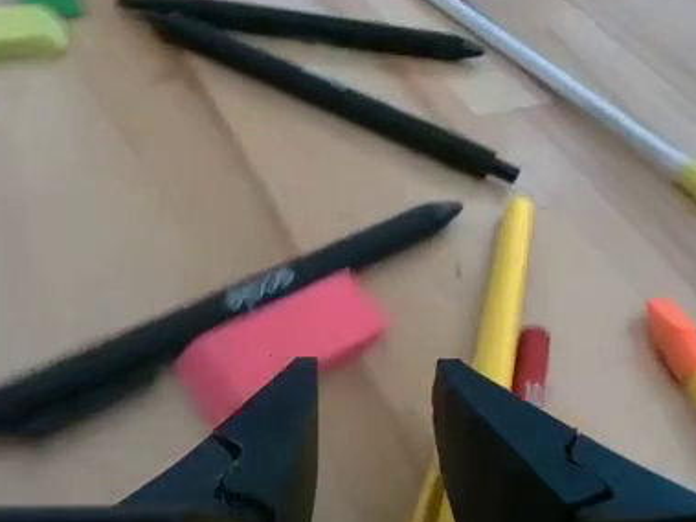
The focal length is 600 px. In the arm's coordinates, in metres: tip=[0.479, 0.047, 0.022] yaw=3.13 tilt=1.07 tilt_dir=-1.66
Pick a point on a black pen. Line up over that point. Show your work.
Black pen: pixel (202, 320)
Spot straight below the gripper: (354, 455)
Error right in the image ≈ -0.037 m
Error up in the image ≈ 0.027 m
Image right, in the arm's axes = (cos(yaw), sin(yaw)) = (cos(3.13), sin(3.13)) = (-1.000, 0.012)
Image up, in the arm's axes = (-sin(yaw), cos(yaw)) = (-0.012, -1.000)
Move = error right × image right + error up × image up = -0.037 × (-1.000, 0.012) + 0.027 × (-0.012, -1.000) = (0.037, -0.027) m
Goal = tip + move = (0.479, 0.047) + (0.037, -0.027) = (0.516, 0.020) m
Length of the move = √(0.037² + (-0.027)²) = 0.046 m
Lined up before moving (within 0.02 m)? 0.046 ≥ 0.02, so no
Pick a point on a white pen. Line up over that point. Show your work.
White pen: pixel (550, 72)
Spot straight below the gripper: (354, 455)
Error right in the image ≈ 0.085 m
Error up in the image ≈ 0.167 m
Image right, in the arm's axes = (cos(yaw), sin(yaw)) = (cos(3.13), sin(3.13)) = (-1.000, 0.012)
Image up, in the arm's axes = (-sin(yaw), cos(yaw)) = (-0.012, -1.000)
Move = error right × image right + error up × image up = 0.085 × (-1.000, 0.012) + 0.167 × (-0.012, -1.000) = (-0.087, -0.166) m
Goal = tip + move = (0.479, 0.047) + (-0.087, -0.166) = (0.392, -0.119) m
Length of the move = √((-0.087)² + (-0.166)²) = 0.187 m
Lined up before moving (within 0.02 m)? 0.187 ≥ 0.02, so no
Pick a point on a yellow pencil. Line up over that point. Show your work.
Yellow pencil: pixel (500, 295)
Spot straight below the gripper: (354, 455)
Error right in the image ≈ 0.040 m
Error up in the image ≈ 0.046 m
Image right, in the arm's axes = (cos(yaw), sin(yaw)) = (cos(3.13), sin(3.13)) = (-1.000, 0.012)
Image up, in the arm's axes = (-sin(yaw), cos(yaw)) = (-0.012, -1.000)
Move = error right × image right + error up × image up = 0.040 × (-1.000, 0.012) + 0.046 × (-0.012, -1.000) = (-0.041, -0.046) m
Goal = tip + move = (0.479, 0.047) + (-0.041, -0.046) = (0.438, 0.001) m
Length of the move = √((-0.041)² + (-0.046)²) = 0.062 m
Lined up before moving (within 0.02 m)? 0.062 ≥ 0.02, so no
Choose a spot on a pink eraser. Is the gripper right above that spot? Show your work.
Pink eraser: pixel (285, 342)
Spot straight below the gripper: (354, 455)
Error right in the image ≈ -0.017 m
Error up in the image ≈ 0.024 m
Image right, in the arm's axes = (cos(yaw), sin(yaw)) = (cos(3.13), sin(3.13)) = (-1.000, 0.012)
Image up, in the arm's axes = (-sin(yaw), cos(yaw)) = (-0.012, -1.000)
Move = error right × image right + error up × image up = -0.017 × (-1.000, 0.012) + 0.024 × (-0.012, -1.000) = (0.017, -0.024) m
Goal = tip + move = (0.479, 0.047) + (0.017, -0.024) = (0.496, 0.023) m
Length of the move = √(0.017² + (-0.024)²) = 0.029 m
Lined up (within 0.02 m)? 0.029 ≥ 0.02, so no
